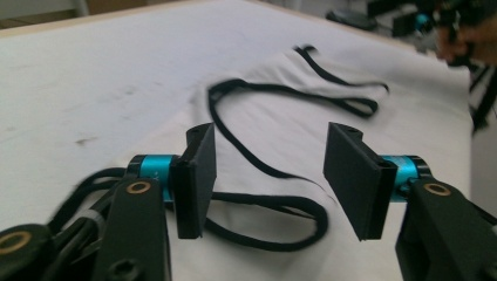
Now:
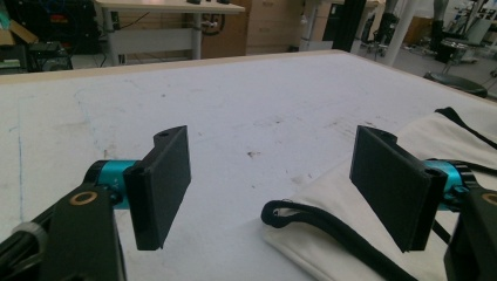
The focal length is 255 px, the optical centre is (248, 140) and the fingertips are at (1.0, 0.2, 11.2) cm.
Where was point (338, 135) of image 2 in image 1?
[200, 94]
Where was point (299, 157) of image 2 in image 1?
[147, 132]
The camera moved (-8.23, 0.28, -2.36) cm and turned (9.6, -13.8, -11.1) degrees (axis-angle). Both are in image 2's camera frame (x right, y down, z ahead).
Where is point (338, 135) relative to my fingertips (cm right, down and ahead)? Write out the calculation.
Same point in image 1: (200, 94)
Lens distortion: small
Without the rotation = (200, 94) rotated by (-9.6, 13.8, 11.1) degrees = (267, 135)
Disparity in x = 267 − 338 = -71 px
Pixels from centre = 267 − 248 = 19 px
Depth = (focal length × move right − pixels from centre × move ahead) / disparity = (255 × (-8.23) − 19 × (-2.36)) / (-71) = (-2098.65 − (-44.84)) / (-71) = -2053.81 / (-71) = 28.9 cm
Right of the camera = (x − centre x) × depth / focal length = (338 − 248) × 28.9 / 255 = 10.2 cm
Down from the camera = (y − centre y) × depth / focal length = (135 − 140) × 28.9 / 255 = -0.6 cm
Offset = (right, down, depth) − fingertips = (10.2, -0.6, 28.9) − (1.0, 0.2, 11.2) = (9.2, -0.8, 17.7) cm
Would the fingertips close on that exact spot? no
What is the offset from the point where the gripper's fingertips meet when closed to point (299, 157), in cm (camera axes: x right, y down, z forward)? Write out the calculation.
Same point in image 1: (147, 132)
Lens distortion: small
Without the rotation = (147, 132) rotated by (-9.6, 13.8, 11.1) degrees = (212, 162)
Disparity in x = 212 − 299 = -87 px
Pixels from centre = 212 − 248 = -36 px
Depth = (focal length × move right − pixels from centre × move ahead) / disparity = (255 × (-8.23) − (-36) × (-2.36)) / (-87) = (-2098.65 − 84.96) / (-87) = -2183.61 / (-87) = 25.1 cm
Right of the camera = (x − centre x) × depth / focal length = (299 − 248) × 25.1 / 255 = 5.0 cm
Down from the camera = (y − centre y) × depth / focal length = (157 − 140) × 25.1 / 255 = 1.7 cm
Offset = (right, down, depth) − fingertips = (5.0, 1.7, 25.1) − (1.0, 0.2, 11.2) = (4.0, 1.5, 13.9) cm
Would the fingertips close on that exact spot? no
